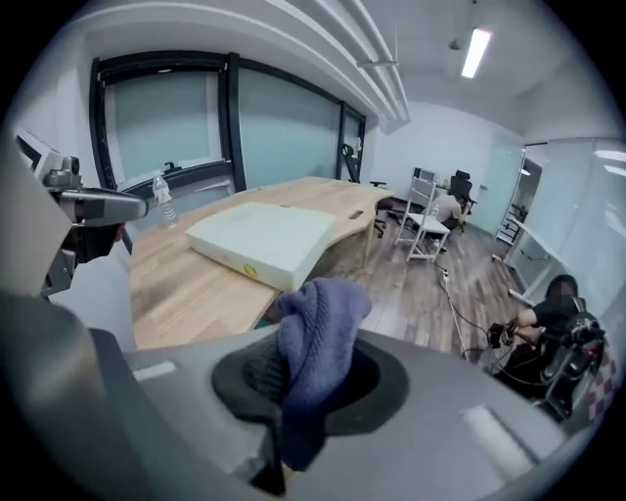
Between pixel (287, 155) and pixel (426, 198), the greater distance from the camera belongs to pixel (287, 155).
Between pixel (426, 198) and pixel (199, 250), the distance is 1.67 m.
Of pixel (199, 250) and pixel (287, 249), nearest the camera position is pixel (287, 249).
